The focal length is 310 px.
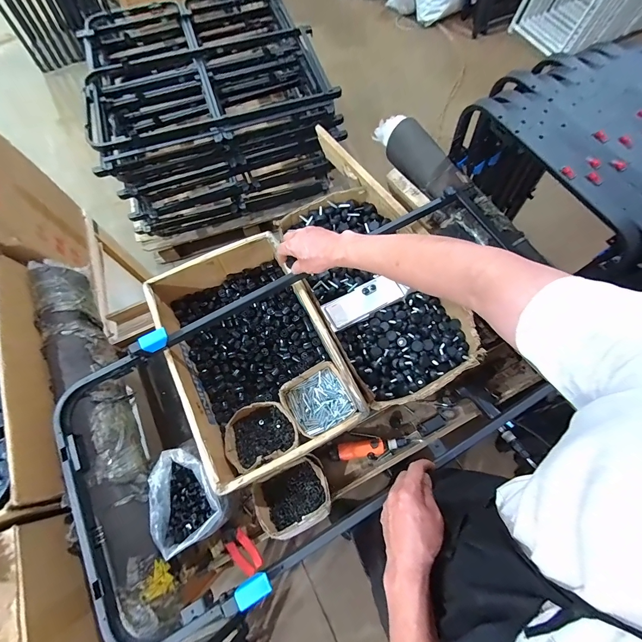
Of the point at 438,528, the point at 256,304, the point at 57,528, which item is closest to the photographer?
the point at 438,528

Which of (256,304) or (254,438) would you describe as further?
(256,304)

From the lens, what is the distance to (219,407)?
2.551 ft

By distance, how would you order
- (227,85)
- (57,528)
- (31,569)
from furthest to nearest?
(227,85)
(57,528)
(31,569)

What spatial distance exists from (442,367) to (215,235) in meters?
1.452

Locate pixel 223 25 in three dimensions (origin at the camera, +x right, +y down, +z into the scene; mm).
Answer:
(-602, -1825, 1922)

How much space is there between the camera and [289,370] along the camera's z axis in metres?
0.823

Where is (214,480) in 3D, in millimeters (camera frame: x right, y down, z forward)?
(-209, 312, 609)

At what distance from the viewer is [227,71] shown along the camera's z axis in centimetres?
161.0

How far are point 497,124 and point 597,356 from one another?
628 mm

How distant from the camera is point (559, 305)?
302mm

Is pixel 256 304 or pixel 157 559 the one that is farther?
pixel 256 304

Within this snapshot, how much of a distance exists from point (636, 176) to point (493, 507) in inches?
25.98

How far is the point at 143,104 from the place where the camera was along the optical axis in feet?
5.104

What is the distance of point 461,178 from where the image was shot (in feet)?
2.782

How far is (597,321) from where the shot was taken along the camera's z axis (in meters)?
0.275

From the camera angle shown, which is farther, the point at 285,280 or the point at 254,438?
the point at 285,280

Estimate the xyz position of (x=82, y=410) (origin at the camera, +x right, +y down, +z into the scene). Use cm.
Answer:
(-49.0, 18.4, 63.9)

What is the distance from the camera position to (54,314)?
72.3 centimetres

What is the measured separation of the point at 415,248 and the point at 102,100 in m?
1.843

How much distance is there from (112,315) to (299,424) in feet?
2.235

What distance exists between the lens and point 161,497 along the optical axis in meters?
0.627

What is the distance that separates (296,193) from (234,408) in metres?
1.496
